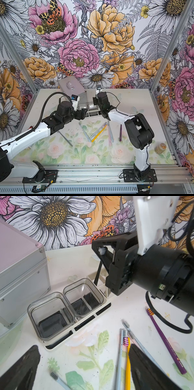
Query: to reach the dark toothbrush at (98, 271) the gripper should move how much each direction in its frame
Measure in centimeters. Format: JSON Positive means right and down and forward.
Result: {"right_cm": 3.4, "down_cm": -0.3, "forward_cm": 20.1}
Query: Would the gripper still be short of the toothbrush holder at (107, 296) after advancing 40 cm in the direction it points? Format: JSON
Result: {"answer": false}
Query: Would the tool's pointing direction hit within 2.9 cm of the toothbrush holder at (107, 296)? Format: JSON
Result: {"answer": false}
